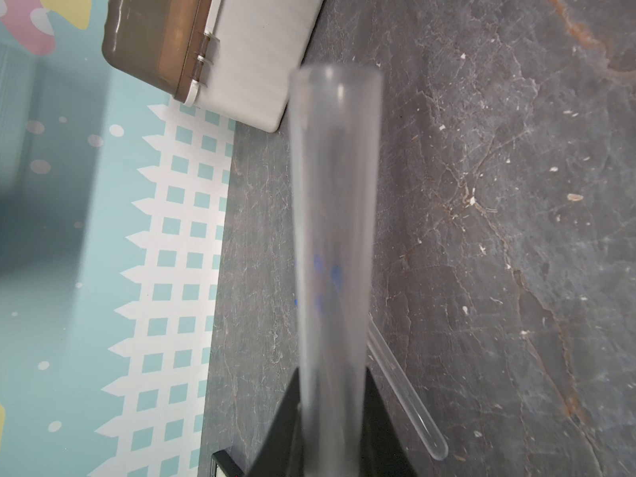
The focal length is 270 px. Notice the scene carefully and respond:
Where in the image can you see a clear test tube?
[334, 247]

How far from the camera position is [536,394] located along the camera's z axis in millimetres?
147

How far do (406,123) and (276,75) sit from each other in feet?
0.76

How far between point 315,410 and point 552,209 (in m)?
0.17

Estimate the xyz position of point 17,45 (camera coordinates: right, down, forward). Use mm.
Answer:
(-467, -281, 432)

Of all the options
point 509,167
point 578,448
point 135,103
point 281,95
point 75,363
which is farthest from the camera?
point 135,103

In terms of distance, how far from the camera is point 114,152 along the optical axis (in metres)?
0.50

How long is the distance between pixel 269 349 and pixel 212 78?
0.34 meters

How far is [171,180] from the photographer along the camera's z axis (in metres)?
0.56

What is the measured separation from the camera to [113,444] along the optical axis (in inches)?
18.85

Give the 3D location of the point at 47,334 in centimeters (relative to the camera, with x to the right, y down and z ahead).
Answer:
(-41.8, 13.9, 44.0)

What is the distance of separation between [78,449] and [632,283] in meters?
0.69

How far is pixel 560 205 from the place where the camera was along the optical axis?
0.15 m

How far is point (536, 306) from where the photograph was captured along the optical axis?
0.494 feet

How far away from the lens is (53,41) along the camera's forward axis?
0.46 meters

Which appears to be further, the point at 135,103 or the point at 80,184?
the point at 135,103

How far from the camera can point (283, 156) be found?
0.41 meters

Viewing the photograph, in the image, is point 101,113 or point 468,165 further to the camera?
point 101,113
